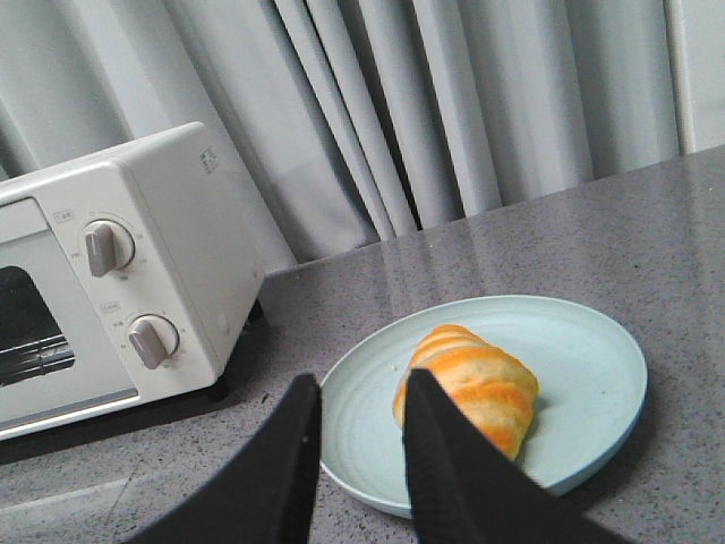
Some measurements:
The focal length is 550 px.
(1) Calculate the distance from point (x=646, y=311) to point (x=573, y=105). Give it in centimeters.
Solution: Looks like 34.9 cm.
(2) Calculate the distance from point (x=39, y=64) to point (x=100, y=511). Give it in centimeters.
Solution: Looks like 54.0 cm.
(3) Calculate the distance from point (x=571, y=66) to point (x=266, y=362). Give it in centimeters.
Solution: Looks like 48.0 cm.
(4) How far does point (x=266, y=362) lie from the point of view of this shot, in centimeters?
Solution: About 49.1 cm from the camera.
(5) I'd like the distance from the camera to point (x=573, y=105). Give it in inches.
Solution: I'd say 26.0 in.
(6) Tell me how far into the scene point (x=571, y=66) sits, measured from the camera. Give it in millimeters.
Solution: About 649 mm.
